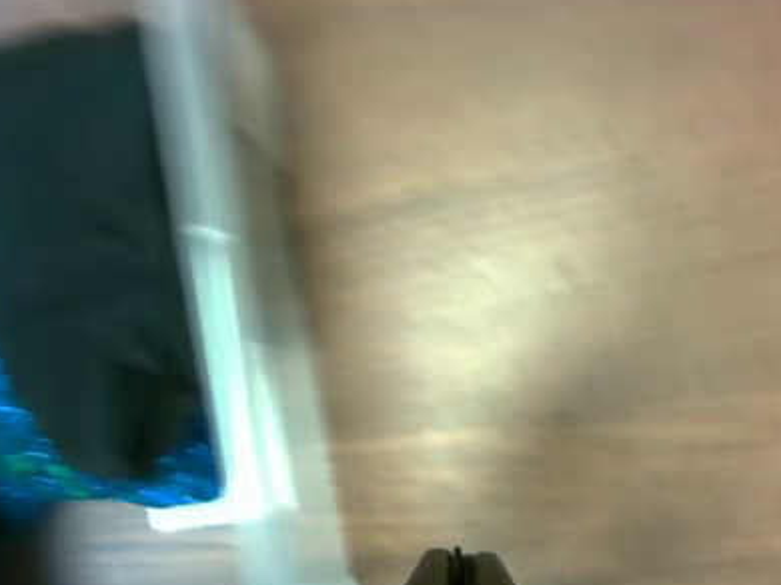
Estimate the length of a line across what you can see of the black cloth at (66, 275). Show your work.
True size ≈ 20.5 cm
Opposite edges: (27, 41), (100, 473)
Size in pixels = sqrt((100 - 27)^2 + (473 - 41)^2) = 438 px
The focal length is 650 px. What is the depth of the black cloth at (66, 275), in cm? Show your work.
Distance = focal length * true size / size in pixels = 650 * 20.5 / 438 = 30.4 cm
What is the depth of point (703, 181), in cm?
31.4
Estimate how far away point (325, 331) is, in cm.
32.6
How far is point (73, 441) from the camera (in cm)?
28.9
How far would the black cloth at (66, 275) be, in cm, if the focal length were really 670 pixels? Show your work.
Distance = focal length * true size / size in pixels = 670 * 20.5 / 438 = 31.4 cm
